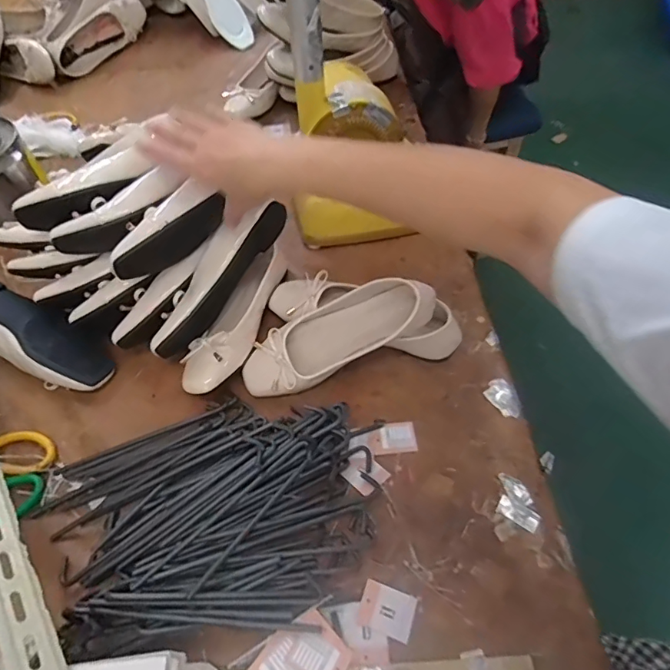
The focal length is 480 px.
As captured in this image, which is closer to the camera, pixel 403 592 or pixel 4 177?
pixel 403 592

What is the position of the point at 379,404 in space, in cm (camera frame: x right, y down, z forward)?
(5.4, 8.4, 58.2)

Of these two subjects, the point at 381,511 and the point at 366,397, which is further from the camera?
the point at 366,397

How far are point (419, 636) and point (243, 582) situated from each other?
0.544 feet

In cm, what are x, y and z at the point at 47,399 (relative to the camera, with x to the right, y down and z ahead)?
(-35.9, 8.0, 59.9)

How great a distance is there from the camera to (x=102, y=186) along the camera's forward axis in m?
0.519

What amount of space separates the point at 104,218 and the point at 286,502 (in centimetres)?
35.7

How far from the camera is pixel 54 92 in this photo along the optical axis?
3.335ft

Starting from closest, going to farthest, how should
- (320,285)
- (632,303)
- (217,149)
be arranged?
(632,303) → (217,149) → (320,285)

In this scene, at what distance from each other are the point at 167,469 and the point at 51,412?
0.594 feet

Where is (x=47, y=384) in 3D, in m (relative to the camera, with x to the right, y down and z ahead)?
(-0.356, 0.061, 0.595)

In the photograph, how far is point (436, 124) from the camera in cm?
113.5

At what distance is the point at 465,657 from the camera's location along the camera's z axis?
416 millimetres

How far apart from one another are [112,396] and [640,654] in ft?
2.098

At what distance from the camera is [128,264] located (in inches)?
20.51

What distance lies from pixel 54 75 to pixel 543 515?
118.9 cm

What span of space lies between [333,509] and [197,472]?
15.1 centimetres

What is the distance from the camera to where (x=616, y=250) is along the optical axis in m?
0.278

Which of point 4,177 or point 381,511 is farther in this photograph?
point 4,177

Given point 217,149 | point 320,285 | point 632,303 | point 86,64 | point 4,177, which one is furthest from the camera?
point 86,64

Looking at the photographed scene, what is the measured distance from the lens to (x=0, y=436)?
0.567 metres

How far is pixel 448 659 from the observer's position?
16.38 inches

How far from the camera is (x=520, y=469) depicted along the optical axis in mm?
514
